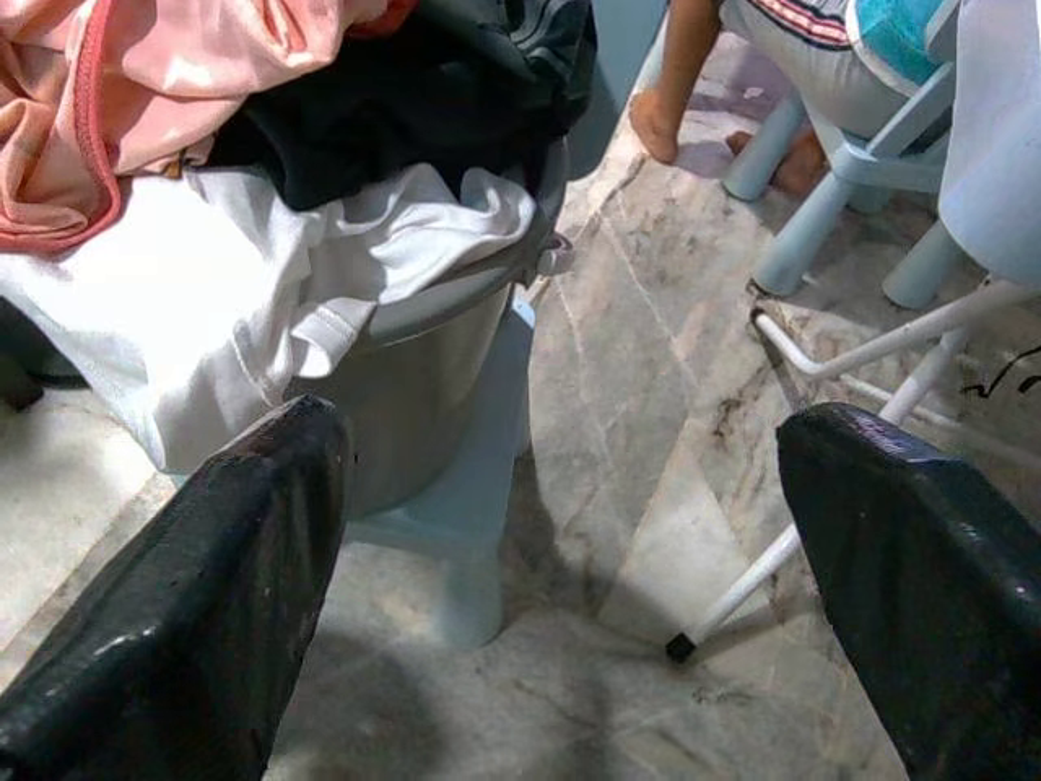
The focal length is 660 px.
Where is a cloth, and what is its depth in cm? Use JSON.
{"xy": [218, 293], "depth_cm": 24.6}
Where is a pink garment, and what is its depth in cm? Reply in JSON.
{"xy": [114, 88], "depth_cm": 25.2}
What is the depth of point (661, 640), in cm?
78.7
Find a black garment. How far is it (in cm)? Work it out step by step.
Location: (479, 82)
Edges: (224, 125), (591, 70)
Span in pixels = sqrt((591 - 224)^2 + (125 - 70)^2) = 371 px
Actual span ≈ 16.8 cm
Distance = focal length * actual span / span in pixels = 660 * 16.8 / 371 = 29.9 cm
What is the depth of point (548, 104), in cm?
30.5
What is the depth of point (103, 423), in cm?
83.9
